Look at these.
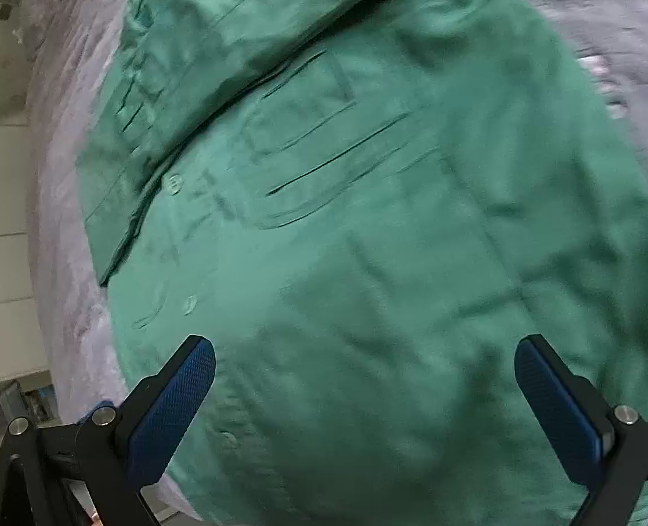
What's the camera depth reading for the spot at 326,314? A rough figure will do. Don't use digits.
sixteen centimetres
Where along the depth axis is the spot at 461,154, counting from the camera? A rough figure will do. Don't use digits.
thirteen centimetres
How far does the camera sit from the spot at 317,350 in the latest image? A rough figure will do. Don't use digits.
seventeen centimetres
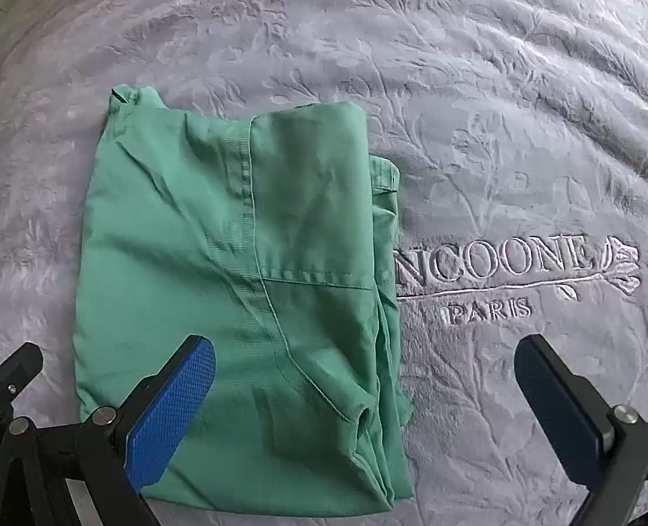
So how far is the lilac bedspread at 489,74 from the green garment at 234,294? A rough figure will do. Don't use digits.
twenty-seven centimetres
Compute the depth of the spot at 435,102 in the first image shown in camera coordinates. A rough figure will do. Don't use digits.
fourteen centimetres
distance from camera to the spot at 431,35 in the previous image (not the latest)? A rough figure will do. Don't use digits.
fourteen centimetres
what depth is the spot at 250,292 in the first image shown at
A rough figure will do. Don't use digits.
twenty centimetres
